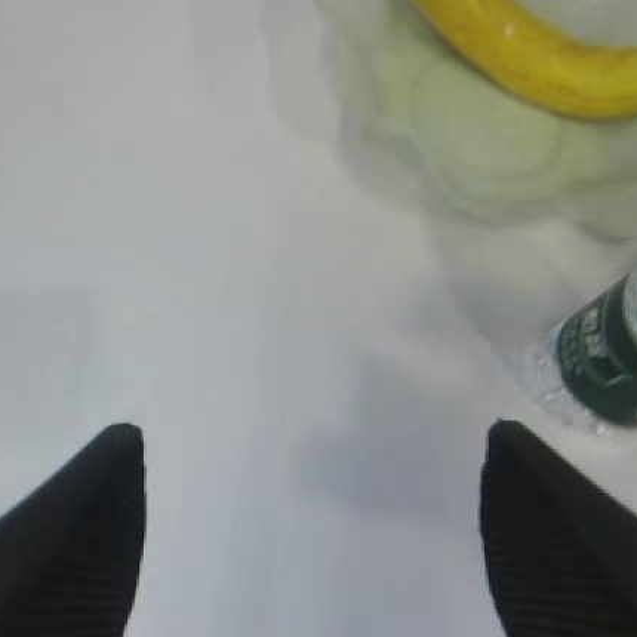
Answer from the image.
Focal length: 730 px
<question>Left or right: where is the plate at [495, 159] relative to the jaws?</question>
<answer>Right.</answer>
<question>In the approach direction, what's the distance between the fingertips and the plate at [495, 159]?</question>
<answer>About 11.9 inches.</answer>
